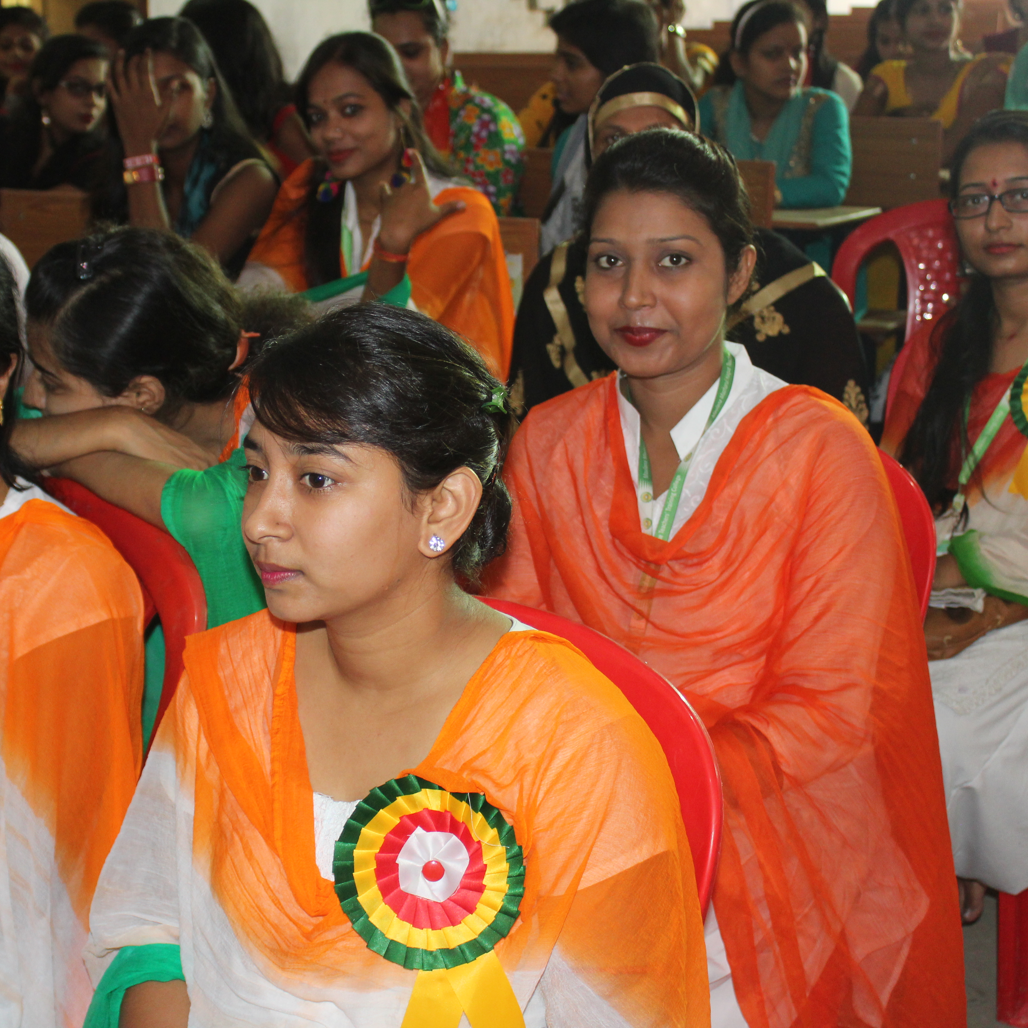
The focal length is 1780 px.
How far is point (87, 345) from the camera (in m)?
1.882
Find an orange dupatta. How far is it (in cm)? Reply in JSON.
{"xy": [16, 657], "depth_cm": 162.7}
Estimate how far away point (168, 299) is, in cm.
189.4
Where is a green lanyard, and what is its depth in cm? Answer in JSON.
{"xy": [1006, 395], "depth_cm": 215.2}
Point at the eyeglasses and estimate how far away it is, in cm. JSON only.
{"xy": [1007, 201], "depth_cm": 213.0}
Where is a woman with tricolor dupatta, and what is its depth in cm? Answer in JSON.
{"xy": [383, 208], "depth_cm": 268.9}
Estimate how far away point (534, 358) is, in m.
2.507
